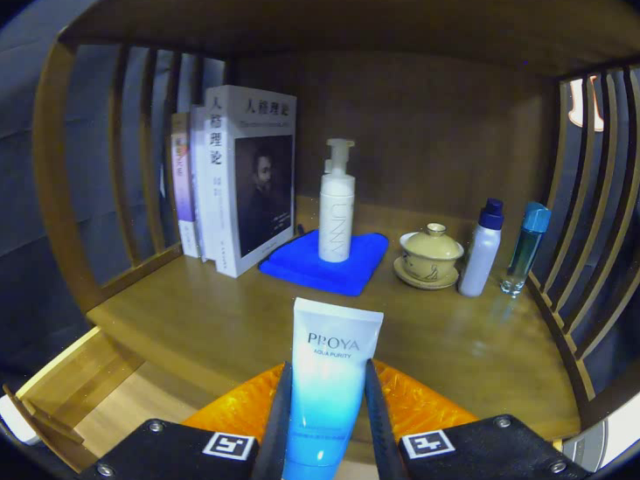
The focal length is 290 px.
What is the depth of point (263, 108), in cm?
32.1
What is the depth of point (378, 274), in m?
0.38
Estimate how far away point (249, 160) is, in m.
0.33
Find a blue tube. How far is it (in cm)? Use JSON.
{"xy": [323, 397], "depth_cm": 11.1}
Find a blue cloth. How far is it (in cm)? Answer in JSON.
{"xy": [293, 264], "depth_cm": 36.6}
